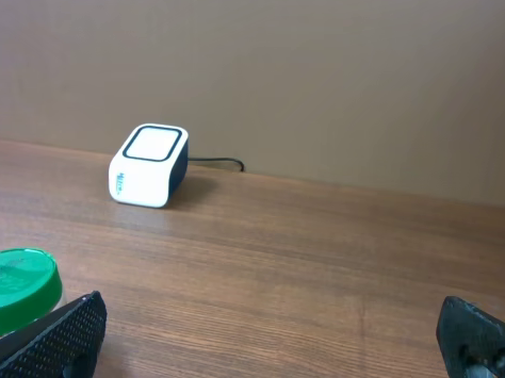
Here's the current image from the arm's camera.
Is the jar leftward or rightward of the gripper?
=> left
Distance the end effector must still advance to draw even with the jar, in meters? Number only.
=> 0.101
